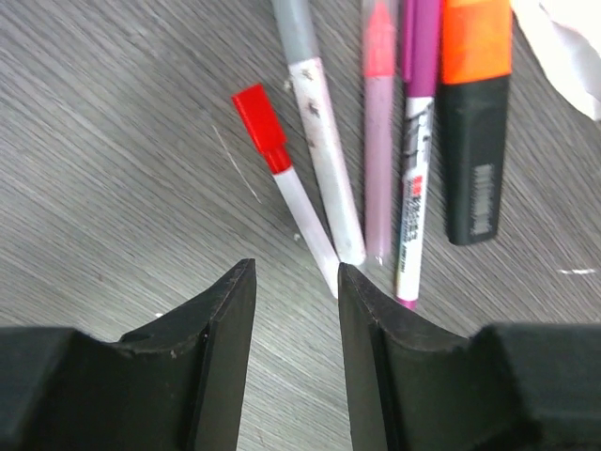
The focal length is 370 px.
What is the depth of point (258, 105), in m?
0.137
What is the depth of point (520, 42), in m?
0.154
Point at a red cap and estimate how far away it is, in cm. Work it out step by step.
Pixel: (251, 102)
Edges: (245, 89), (285, 169)
Size in the image = √((285 - 245)² + (169 - 89)²) = 89 px
Actual size ≈ 3.3 cm
Distance = focal length × actual size / size in the image = 370 × 3.3 / 89 = 13.7 cm
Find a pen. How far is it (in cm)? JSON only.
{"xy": [293, 13], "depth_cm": 12.9}
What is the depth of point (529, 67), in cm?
15.8
